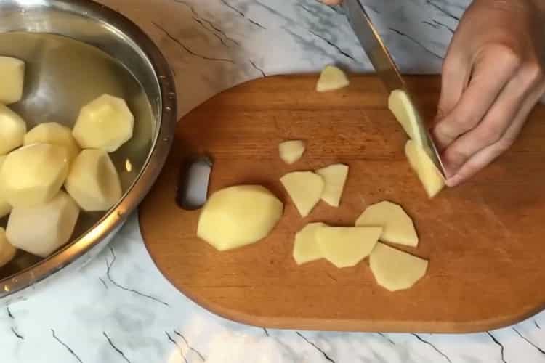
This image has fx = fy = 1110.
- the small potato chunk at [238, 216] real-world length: 70 millimeters
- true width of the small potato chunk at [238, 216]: 47 millimeters
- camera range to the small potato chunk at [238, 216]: 866 millimeters
